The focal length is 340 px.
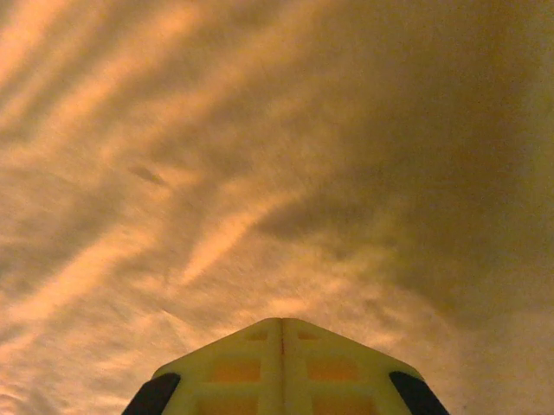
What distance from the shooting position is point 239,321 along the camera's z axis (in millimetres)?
126

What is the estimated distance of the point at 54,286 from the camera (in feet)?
0.51

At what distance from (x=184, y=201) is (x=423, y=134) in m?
0.08

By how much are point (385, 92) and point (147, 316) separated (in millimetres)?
123

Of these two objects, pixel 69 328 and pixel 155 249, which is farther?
pixel 69 328

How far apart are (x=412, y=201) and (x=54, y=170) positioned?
137 mm

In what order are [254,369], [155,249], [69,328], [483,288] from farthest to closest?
[69,328] > [155,249] > [483,288] > [254,369]

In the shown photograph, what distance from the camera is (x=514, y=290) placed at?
92 millimetres

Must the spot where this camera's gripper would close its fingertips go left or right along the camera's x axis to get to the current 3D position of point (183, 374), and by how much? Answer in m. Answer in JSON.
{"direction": "left", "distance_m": 0.019}

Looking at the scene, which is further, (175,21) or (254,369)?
(175,21)

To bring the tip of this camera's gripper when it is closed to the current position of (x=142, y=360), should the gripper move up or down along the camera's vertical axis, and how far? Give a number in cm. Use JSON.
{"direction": "down", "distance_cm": 3.2}

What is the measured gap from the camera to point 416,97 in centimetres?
8.5

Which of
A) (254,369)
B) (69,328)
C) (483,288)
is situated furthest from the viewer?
(69,328)

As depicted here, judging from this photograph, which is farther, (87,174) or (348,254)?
(87,174)

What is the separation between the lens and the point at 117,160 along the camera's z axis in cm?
12.6

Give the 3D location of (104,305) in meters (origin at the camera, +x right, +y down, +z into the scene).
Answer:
(-0.077, 0.042, 0.148)

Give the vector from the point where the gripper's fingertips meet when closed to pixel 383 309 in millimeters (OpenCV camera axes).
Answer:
(31, -4, 13)

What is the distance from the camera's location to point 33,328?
0.17 metres

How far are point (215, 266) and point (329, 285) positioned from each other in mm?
42

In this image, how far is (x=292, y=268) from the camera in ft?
0.37

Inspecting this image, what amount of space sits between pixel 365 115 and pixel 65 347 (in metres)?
0.17

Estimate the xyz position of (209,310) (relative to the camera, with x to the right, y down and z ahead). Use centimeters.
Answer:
(-2.6, 3.8, 12.9)

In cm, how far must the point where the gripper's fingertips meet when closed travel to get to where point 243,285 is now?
3.2

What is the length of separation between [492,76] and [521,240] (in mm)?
42

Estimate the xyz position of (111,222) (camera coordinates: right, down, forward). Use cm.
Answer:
(-6.7, 0.5, 13.5)

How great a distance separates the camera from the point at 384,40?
3.31 inches

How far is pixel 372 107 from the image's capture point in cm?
8.9
